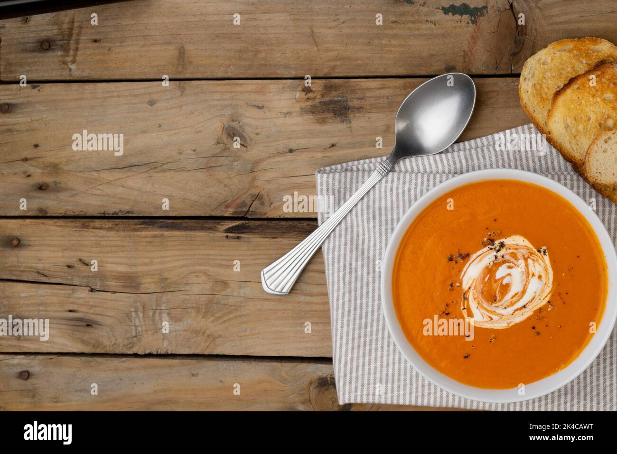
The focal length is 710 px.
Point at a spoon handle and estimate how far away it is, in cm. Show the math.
Pixel: (312, 242)
Endpoints: (265, 291), (390, 161)
Apparent size = sqrt((390 - 265)**2 + (291 - 161)**2) = 180 px
Actual size ~ 12.7 cm
Depth = focal length * actual size / apparent size = 710 * 12.7 / 180 = 50.1 cm
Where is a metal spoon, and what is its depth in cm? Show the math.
Pixel: (411, 139)
Endpoints: (267, 291), (471, 78)
Apparent size = sqrt((471 - 267)**2 + (291 - 78)**2) = 295 px
Actual size ~ 20.4 cm
Depth = focal length * actual size / apparent size = 710 * 20.4 / 295 = 49.1 cm
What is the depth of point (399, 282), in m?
0.46
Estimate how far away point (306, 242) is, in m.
0.50
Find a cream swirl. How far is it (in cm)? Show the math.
Pixel: (505, 283)
Endpoints: (466, 316), (545, 248)
Apparent size = sqrt((545 - 466)**2 + (316 - 248)**2) = 104 px
Actual size ~ 6.6 cm
Depth = focal length * actual size / apparent size = 710 * 6.6 / 104 = 45.1 cm
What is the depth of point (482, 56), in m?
0.49
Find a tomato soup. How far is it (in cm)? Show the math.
Pixel: (500, 283)
Endpoints: (394, 303), (605, 263)
Apparent size = sqrt((605 - 394)**2 + (303 - 263)**2) = 215 px
Actual size ~ 13.6 cm
Depth = focal length * actual size / apparent size = 710 * 13.6 / 215 = 44.9 cm
